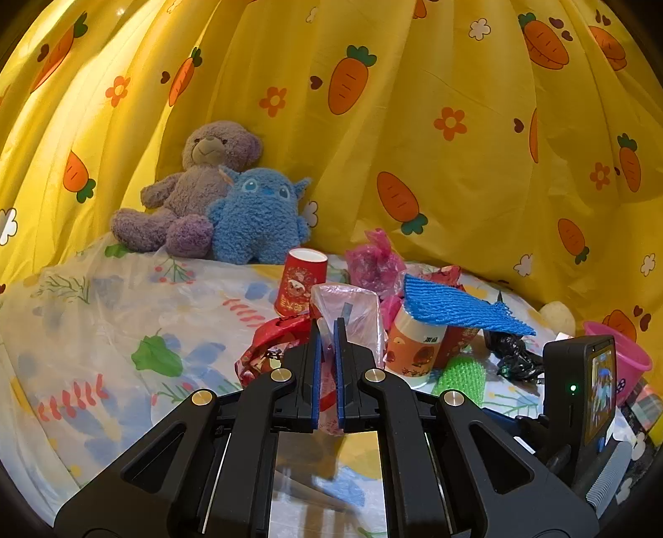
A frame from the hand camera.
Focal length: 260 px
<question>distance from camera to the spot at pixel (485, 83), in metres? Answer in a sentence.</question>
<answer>The z-distance from the camera to the spot at pixel (485, 83) is 0.362 metres.</answer>
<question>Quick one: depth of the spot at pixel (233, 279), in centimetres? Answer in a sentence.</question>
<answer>The spot at pixel (233, 279) is at a depth of 37.3 centimetres.</answer>
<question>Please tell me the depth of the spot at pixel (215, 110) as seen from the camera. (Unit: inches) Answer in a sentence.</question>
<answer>Looking through the camera, the spot at pixel (215, 110) is about 20.2 inches away.</answer>
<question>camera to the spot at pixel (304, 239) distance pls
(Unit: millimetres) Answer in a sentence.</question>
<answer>The depth of the spot at pixel (304, 239) is 497 millimetres.</answer>
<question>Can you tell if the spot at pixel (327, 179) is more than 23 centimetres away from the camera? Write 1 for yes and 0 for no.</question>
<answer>1</answer>
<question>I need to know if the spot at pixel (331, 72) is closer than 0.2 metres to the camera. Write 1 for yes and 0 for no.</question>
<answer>0</answer>
